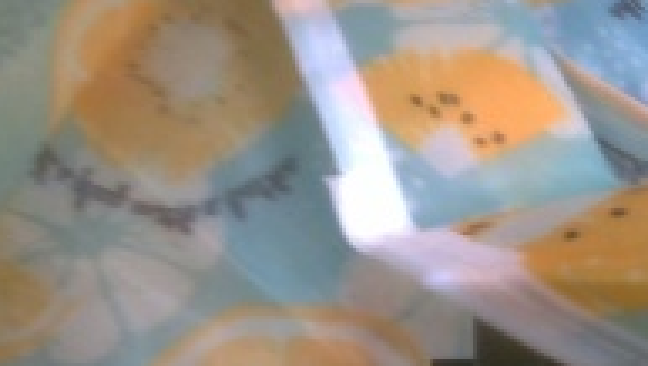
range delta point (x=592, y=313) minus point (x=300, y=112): -7 cm
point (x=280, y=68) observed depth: 17 cm
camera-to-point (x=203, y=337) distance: 14 cm
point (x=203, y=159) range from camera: 17 cm
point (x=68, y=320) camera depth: 15 cm
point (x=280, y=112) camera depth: 16 cm
